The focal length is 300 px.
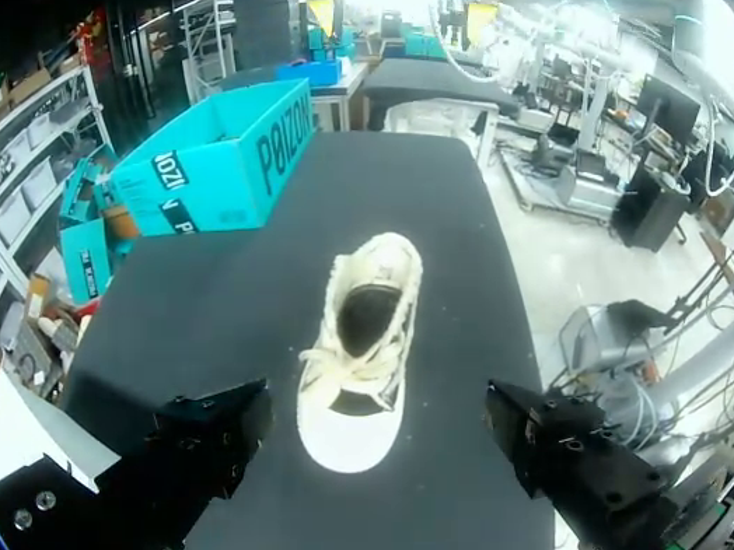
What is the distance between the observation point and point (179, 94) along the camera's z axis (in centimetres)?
273.4

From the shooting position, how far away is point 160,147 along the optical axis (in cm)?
47.1

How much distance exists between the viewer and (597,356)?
2.367 feet

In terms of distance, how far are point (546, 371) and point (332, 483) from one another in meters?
0.989

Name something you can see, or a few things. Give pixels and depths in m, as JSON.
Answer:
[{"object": "shoebox", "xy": [216, 163], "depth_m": 0.352}, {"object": "shoe", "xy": [362, 349], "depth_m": 0.232}]

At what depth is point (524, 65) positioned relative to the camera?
239.9 cm

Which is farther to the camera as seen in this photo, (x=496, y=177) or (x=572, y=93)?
(x=572, y=93)

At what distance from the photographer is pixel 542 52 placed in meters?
2.154

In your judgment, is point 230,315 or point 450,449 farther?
point 230,315

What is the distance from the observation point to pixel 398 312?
0.232m

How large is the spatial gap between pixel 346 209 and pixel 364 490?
0.400 metres

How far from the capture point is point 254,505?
0.658 feet

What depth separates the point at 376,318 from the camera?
0.824 ft

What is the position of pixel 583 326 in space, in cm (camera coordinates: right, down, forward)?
(75.1, 17.7, 82.0)

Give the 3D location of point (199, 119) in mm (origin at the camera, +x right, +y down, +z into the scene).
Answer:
(-422, -391, 582)

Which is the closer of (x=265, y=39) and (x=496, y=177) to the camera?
(x=265, y=39)

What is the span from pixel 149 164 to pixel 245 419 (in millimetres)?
451

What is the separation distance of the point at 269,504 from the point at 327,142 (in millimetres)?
700
